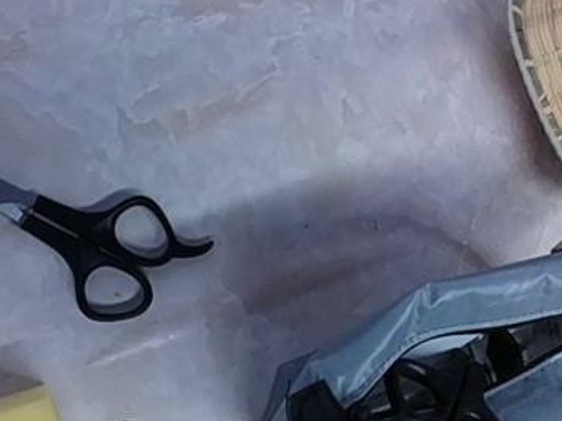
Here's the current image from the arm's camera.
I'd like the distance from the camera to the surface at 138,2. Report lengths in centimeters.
That's 24.0 centimeters.
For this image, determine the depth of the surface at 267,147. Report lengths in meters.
About 0.256 meters from the camera.
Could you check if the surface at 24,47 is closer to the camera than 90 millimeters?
no
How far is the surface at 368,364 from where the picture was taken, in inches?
I'd estimate 6.7 inches.
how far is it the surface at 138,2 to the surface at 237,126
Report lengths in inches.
It comes to 2.9 inches.
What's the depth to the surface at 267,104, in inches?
The depth is 10.2 inches.
